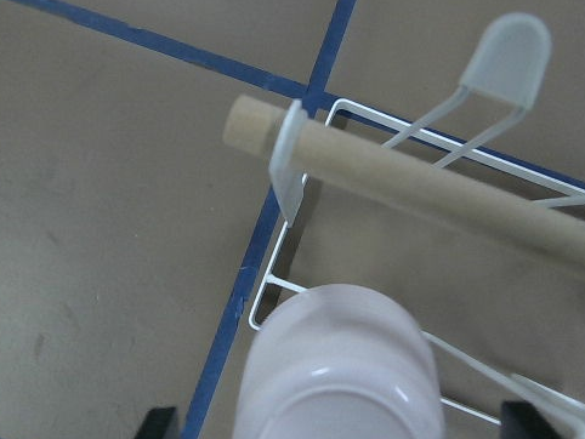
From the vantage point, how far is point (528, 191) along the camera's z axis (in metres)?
0.307

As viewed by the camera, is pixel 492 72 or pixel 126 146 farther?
pixel 126 146

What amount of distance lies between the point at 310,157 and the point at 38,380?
242mm

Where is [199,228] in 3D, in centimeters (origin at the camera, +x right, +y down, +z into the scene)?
(-5.1, 0.5, 31.1)

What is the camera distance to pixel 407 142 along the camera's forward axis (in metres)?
0.310

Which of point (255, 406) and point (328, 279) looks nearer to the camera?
point (255, 406)

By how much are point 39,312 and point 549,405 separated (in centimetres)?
27.2

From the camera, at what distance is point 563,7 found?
31.9 centimetres

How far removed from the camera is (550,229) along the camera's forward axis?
5.22 inches

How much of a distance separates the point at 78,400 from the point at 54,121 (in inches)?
6.09

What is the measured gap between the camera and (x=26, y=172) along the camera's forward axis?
12.48 inches

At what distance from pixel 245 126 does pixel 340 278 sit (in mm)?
179

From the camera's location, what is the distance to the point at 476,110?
0.313 meters

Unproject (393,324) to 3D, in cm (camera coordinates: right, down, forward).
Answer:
(3.2, 3.3, 18.0)

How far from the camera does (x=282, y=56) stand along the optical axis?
0.320 meters

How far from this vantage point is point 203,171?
1.031 ft

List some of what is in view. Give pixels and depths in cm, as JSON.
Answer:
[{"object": "wooden bar", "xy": [450, 198], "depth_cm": 13.6}, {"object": "rack", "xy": [505, 60], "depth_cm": 15.4}]

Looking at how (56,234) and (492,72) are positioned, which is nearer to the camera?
(492,72)
